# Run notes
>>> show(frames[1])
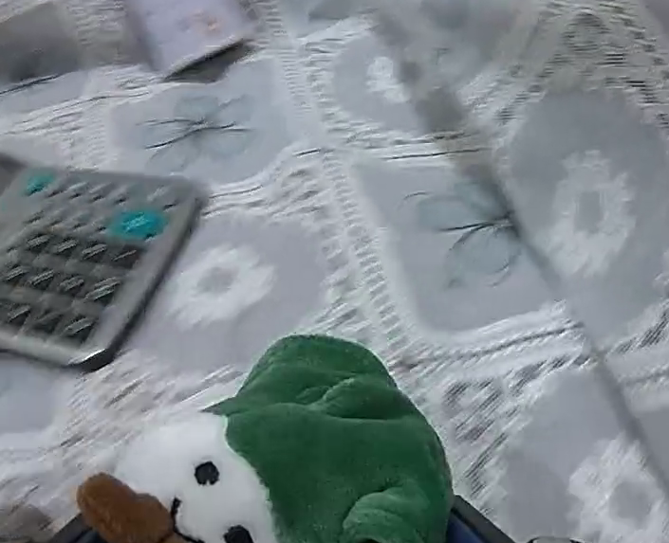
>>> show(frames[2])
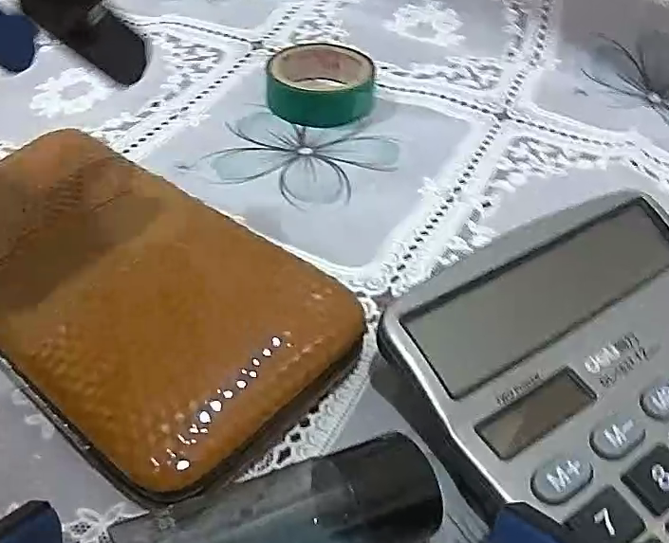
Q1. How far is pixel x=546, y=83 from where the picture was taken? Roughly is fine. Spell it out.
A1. thirty-two centimetres

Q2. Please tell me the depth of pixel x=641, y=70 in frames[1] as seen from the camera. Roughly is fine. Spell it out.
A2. twenty-one centimetres

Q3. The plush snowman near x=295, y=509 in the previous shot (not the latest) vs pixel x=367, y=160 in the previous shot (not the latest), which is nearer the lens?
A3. the plush snowman near x=295, y=509 in the previous shot (not the latest)

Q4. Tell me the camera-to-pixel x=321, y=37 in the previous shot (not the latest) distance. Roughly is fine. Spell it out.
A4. forty-three centimetres

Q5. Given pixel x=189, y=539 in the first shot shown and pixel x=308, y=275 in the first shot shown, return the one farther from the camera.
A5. pixel x=308, y=275 in the first shot shown

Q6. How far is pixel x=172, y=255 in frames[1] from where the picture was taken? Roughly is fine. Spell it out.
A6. thirty-one centimetres

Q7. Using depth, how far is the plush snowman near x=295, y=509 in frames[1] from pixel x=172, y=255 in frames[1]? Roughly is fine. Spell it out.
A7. twenty-one centimetres

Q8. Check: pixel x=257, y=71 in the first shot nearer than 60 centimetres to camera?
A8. yes

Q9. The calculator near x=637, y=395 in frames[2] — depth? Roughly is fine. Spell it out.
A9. eighteen centimetres

